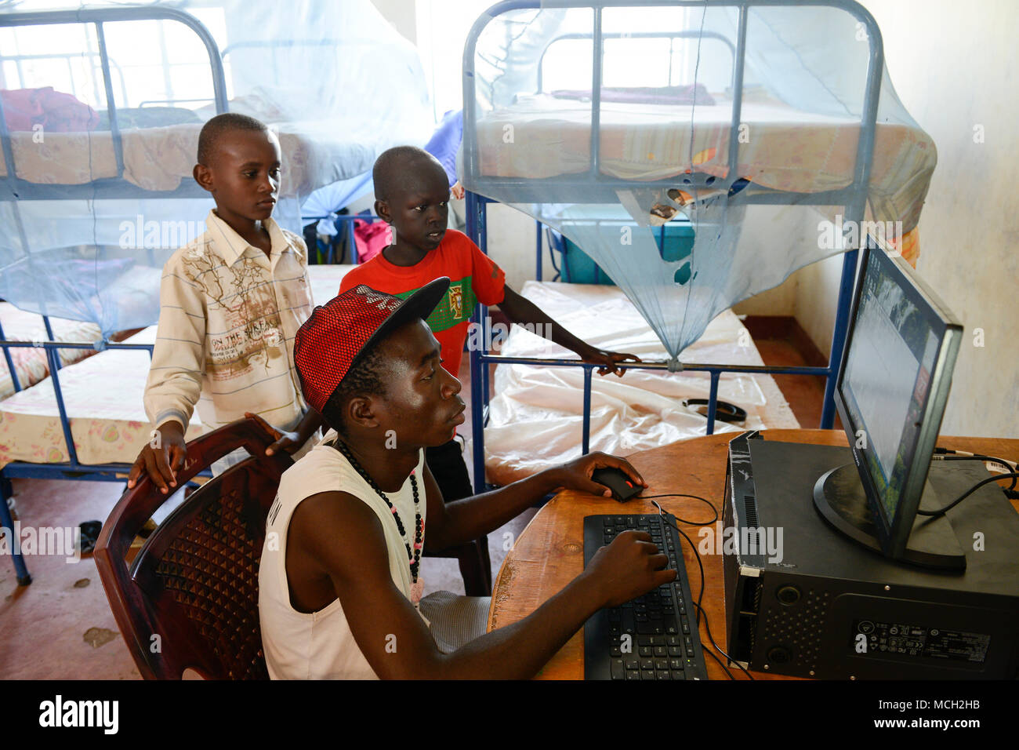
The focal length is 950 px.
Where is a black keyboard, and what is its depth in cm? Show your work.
Pixel: (643, 615)
Edges: (629, 515), (651, 679)
Apparent size = sqrt((651 - 629)^2 + (679 - 515)^2) = 165 px
Actual size ≈ 24.9 cm
Depth = focal length * actual size / apparent size = 950 * 24.9 / 165 = 143.4 cm
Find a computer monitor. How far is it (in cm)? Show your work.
Pixel: (897, 405)
Edges: (890, 255), (903, 558)
Apparent size = sqrt((903 - 890)^2 + (558 - 255)^2) = 303 px
Actual size ≈ 42.6 cm
Depth = focal length * actual size / apparent size = 950 * 42.6 / 303 = 133.6 cm
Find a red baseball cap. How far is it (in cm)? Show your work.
Pixel: (353, 336)
Edges: (299, 379), (447, 277)
Apparent size = sqrt((447 - 299)^2 + (379 - 277)^2) = 180 px
Actual size ≈ 27.9 cm
Depth = focal length * actual size / apparent size = 950 * 27.9 / 180 = 147.2 cm
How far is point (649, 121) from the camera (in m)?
2.191
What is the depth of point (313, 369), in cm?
149.3
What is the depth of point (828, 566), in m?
1.310
